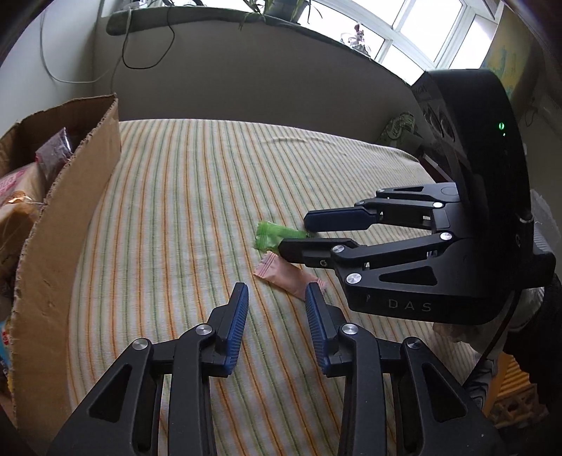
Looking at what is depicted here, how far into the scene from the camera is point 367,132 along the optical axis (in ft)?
2.654

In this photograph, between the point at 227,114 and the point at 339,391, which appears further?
the point at 227,114

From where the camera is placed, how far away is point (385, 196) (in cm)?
15.7

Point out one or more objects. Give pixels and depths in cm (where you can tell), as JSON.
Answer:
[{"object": "box wall", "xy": [66, 218]}, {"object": "green packet", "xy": [272, 235], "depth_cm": 16.3}, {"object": "pink packet", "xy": [286, 275], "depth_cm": 14.7}]

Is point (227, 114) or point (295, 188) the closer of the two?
point (295, 188)

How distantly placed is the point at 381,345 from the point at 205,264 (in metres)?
0.113

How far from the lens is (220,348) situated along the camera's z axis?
0.239ft

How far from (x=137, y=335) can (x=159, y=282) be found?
37mm

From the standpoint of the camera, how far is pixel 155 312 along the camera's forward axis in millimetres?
105

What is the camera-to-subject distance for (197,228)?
150mm

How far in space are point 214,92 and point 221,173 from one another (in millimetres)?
499

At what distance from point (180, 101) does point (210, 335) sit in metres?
0.652

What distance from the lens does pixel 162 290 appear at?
0.115m

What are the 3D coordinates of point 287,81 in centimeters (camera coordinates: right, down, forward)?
(3.4, -47.4, 55.2)

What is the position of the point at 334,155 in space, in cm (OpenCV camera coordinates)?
(8.2, -11.1, 28.5)

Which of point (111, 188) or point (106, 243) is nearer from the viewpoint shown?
point (106, 243)

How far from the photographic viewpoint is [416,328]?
0.494 ft

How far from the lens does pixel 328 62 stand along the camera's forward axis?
0.521m
